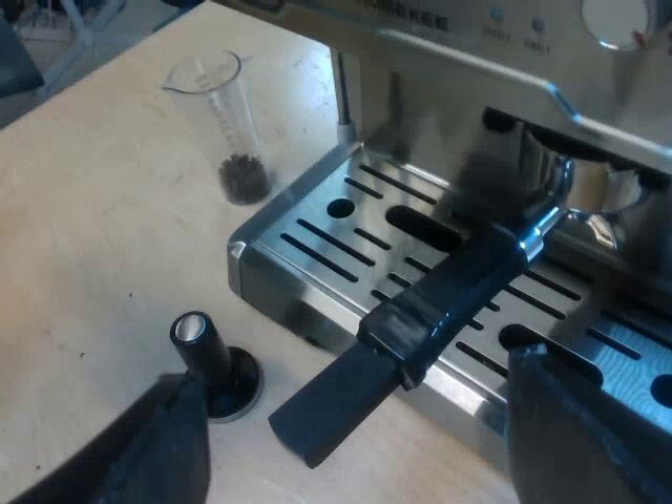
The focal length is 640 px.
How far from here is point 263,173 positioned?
51.7 cm

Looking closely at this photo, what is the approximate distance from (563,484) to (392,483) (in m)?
0.28

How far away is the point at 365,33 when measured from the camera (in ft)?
0.71

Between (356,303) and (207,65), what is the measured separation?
0.22m

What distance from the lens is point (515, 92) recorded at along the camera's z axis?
18.9 centimetres

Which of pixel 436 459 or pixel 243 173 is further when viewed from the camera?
pixel 243 173

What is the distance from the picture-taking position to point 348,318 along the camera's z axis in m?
0.37

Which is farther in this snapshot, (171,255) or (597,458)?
(171,255)

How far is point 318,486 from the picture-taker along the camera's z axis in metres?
0.37

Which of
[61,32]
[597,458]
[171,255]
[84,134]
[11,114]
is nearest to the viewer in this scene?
[597,458]

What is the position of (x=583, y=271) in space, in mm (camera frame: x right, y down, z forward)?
(135, 4, 366)

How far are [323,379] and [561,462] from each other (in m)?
0.14

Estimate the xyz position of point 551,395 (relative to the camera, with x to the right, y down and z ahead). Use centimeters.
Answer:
(3.1, 2.0, 9.8)

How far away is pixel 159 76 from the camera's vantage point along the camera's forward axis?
2.175 ft

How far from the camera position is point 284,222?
42.5 cm

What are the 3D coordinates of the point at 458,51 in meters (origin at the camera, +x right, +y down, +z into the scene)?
(0.034, -0.064, 0.195)

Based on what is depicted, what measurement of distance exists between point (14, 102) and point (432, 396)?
1.99m

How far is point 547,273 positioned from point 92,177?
40.5 centimetres

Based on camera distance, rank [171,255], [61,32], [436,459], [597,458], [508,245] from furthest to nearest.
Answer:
[61,32]
[171,255]
[436,459]
[508,245]
[597,458]

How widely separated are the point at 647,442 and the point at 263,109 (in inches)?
22.01

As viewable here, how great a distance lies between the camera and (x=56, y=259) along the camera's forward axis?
0.52 metres

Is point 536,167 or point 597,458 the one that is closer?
point 597,458

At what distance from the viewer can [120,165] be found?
0.58m
